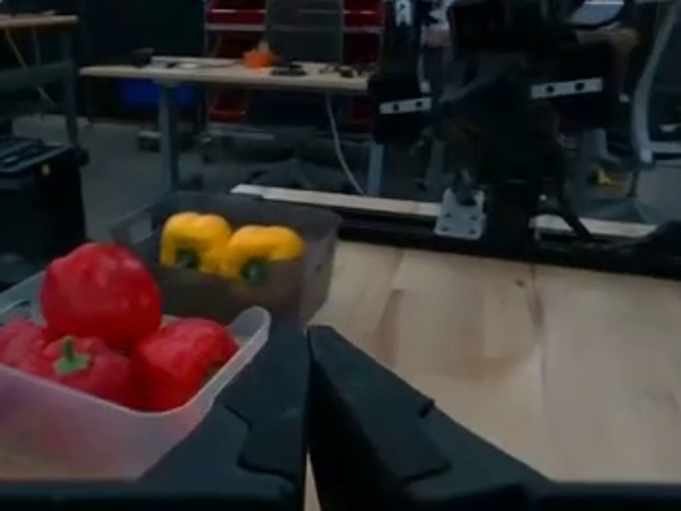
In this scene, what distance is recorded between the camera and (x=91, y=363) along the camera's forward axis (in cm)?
36.4

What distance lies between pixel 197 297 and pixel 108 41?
415.9cm

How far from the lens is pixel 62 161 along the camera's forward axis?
2368 mm

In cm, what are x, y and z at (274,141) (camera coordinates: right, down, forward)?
(-39.5, -66.8, 366.0)

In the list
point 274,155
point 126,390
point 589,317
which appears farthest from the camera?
point 274,155

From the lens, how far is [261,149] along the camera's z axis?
392.8 centimetres

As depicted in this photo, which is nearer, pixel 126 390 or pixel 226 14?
pixel 126 390

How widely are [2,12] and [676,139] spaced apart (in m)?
3.578

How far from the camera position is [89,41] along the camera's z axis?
415.9 centimetres

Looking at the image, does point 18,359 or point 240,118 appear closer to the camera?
point 18,359

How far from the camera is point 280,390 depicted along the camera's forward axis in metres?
0.079

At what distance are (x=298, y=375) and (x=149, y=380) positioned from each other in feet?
1.049

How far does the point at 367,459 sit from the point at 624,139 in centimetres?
310.7

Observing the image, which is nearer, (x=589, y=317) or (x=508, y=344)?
(x=508, y=344)

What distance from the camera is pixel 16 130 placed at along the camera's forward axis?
3.572 meters

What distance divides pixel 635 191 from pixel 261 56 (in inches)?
77.46

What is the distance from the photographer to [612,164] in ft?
9.853

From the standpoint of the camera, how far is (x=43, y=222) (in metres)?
2.226

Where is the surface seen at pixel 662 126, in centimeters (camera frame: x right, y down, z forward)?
(137.2, -55.8, 288.2)

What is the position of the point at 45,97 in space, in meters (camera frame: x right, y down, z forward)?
(-1.838, -0.987, 3.674)

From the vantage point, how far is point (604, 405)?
0.490 metres

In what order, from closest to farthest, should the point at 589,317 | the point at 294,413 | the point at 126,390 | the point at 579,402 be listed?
the point at 294,413 → the point at 126,390 → the point at 579,402 → the point at 589,317

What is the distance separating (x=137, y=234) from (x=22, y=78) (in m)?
3.291
